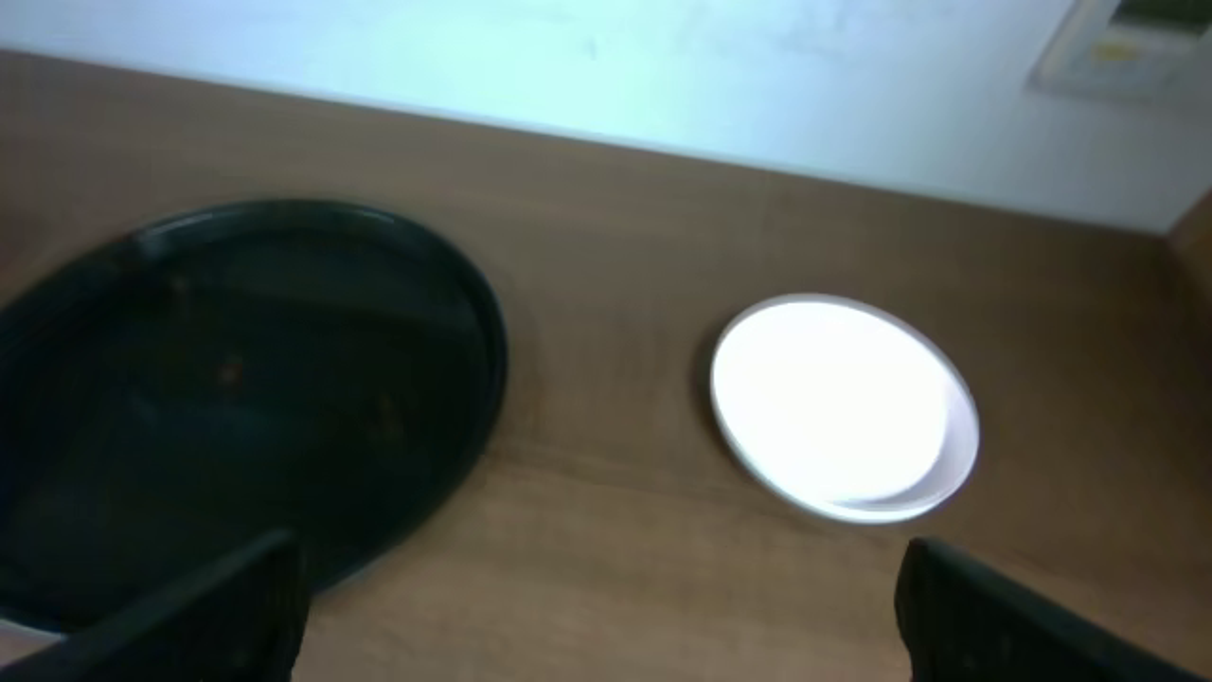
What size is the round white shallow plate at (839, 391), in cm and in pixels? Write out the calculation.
True span: about 19.2 cm
Edges: (717, 346), (969, 473)
Apparent span = sqrt((969 - 717)^2 + (473 - 346)^2) = 282 px
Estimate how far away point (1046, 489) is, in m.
0.44
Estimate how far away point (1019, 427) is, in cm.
47.2
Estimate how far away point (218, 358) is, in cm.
44.3
